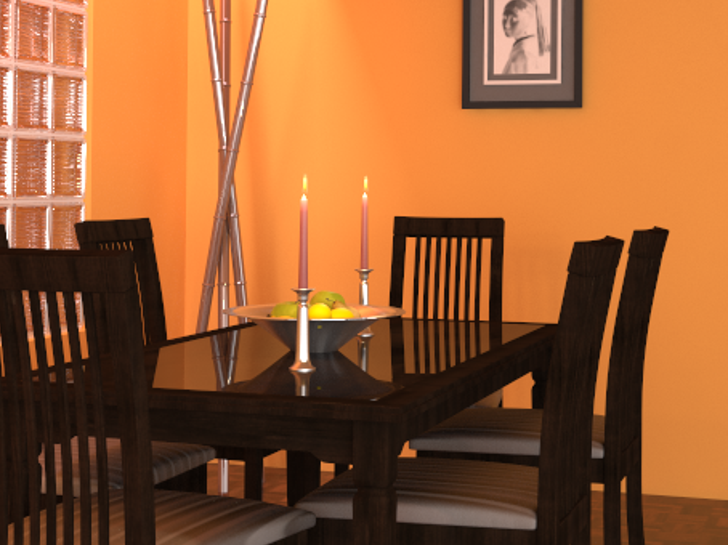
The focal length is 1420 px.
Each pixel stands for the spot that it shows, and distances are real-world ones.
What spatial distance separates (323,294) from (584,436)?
0.59m

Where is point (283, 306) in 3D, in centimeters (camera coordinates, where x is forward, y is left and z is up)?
(260, 15, -6)

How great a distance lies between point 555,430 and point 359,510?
0.32 meters

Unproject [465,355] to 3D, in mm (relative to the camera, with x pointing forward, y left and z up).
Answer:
(2577, -184, -148)

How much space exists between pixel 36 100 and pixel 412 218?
1040 mm

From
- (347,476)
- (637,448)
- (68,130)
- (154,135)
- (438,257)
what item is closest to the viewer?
(347,476)

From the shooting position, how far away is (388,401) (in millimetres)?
2033

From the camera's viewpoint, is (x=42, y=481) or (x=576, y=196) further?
(x=576, y=196)

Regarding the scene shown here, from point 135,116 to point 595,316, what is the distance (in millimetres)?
2239

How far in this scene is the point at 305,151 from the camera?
4.39 metres

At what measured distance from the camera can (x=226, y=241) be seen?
4195 mm

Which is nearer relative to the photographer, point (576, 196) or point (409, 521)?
point (409, 521)

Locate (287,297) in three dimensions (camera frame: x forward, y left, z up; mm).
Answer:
(4438, 234, -75)

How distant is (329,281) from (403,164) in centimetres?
43

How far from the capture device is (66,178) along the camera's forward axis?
3.89 meters

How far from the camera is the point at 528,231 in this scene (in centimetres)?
417

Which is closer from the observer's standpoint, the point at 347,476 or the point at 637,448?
the point at 347,476

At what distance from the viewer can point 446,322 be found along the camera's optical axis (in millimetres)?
3161

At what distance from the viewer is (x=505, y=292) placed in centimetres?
421

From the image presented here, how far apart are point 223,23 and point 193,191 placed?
568mm

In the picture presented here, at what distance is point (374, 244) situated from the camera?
4331mm

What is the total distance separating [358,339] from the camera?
2833 millimetres

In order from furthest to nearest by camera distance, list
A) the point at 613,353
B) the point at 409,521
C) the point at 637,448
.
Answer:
the point at 637,448 > the point at 613,353 > the point at 409,521
